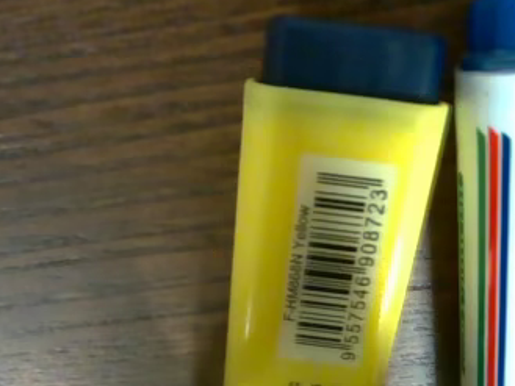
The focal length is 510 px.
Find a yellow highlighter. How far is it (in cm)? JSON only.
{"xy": [345, 113], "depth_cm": 6.1}
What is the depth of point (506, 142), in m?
0.06
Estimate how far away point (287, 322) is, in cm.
7.1
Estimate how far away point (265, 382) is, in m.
0.07
